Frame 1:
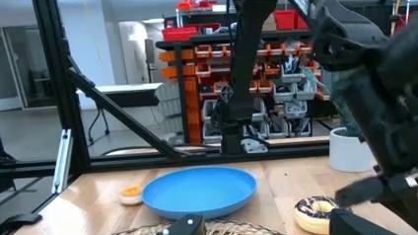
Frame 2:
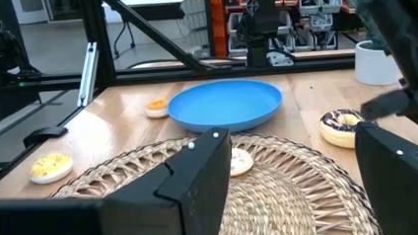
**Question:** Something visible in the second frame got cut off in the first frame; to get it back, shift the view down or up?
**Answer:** down

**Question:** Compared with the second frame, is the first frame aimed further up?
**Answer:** yes

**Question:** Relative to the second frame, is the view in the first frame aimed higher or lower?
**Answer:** higher

